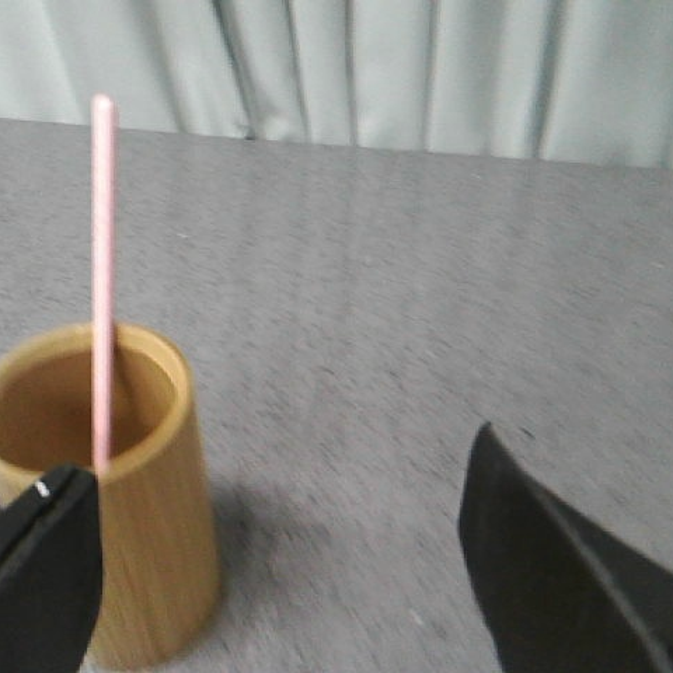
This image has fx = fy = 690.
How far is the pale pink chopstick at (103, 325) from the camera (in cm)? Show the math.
Real span ~ 13.8 cm
Edges: (103, 96), (103, 473)
Span in pixels = 473 - 96 = 377 px
Depth = focal length * real span / span in pixels = 690 * 13.8 / 377 = 25.3 cm
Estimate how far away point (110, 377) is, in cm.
27.0
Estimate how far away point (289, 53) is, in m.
0.676
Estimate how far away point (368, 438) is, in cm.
40.5
